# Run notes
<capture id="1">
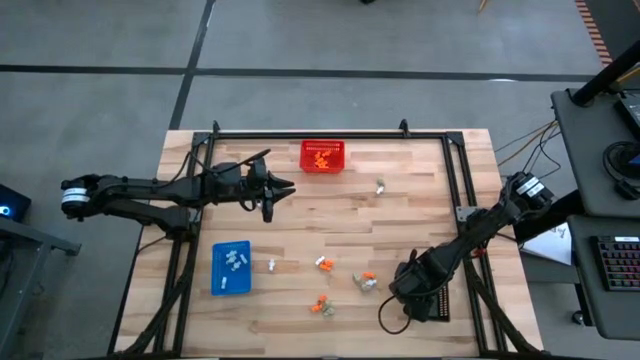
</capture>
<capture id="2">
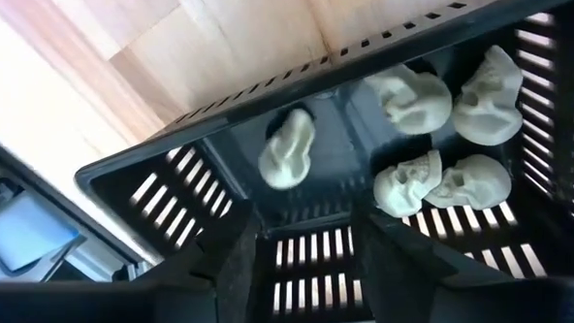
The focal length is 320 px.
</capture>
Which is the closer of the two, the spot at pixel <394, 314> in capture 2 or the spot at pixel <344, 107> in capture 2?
That would be the spot at pixel <394, 314> in capture 2.
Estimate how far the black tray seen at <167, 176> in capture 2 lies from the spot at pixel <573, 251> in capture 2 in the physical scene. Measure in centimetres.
Roughly 15.1 cm in a straight line.
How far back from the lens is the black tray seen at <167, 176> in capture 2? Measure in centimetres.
Roughly 12.6 cm.
